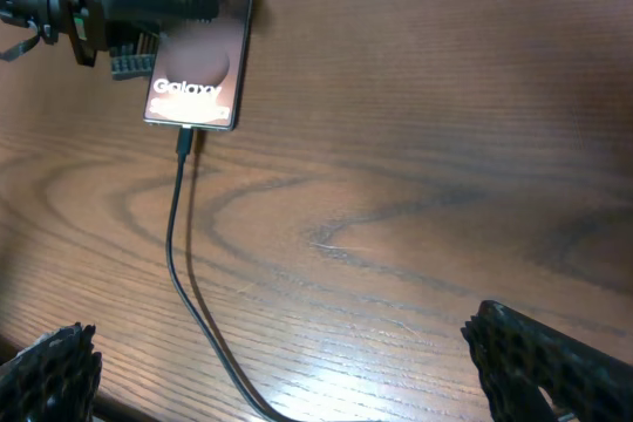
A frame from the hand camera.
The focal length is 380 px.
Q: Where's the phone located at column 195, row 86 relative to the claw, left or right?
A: Left.
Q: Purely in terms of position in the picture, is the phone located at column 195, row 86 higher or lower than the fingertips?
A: The phone located at column 195, row 86 is higher in the picture.
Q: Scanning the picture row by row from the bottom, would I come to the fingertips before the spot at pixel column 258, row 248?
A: Yes.
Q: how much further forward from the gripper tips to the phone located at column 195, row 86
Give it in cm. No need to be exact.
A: Around 27 cm to go.
